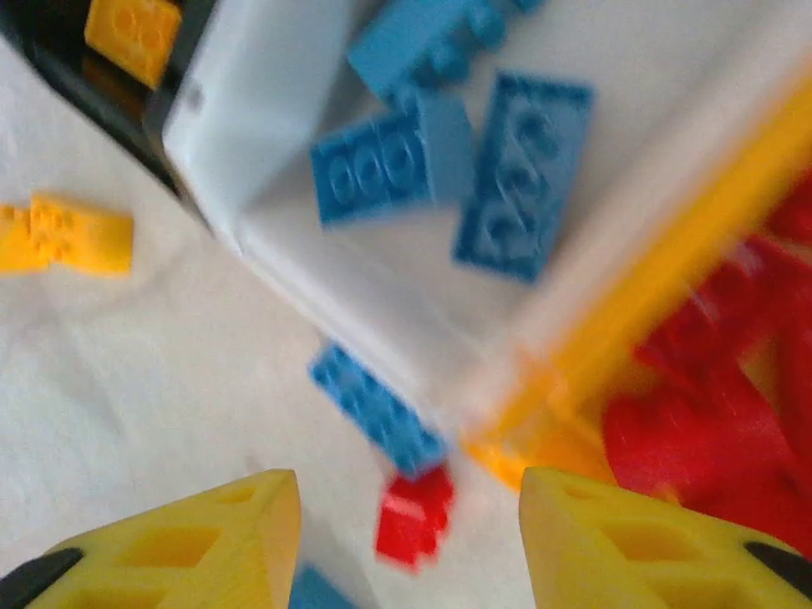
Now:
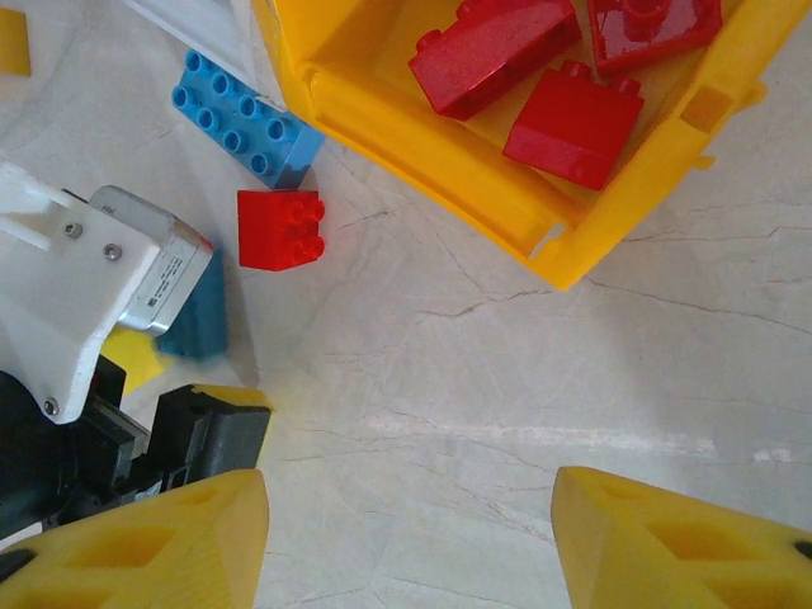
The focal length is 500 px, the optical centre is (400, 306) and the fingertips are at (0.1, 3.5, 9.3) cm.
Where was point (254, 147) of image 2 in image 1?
[401, 447]
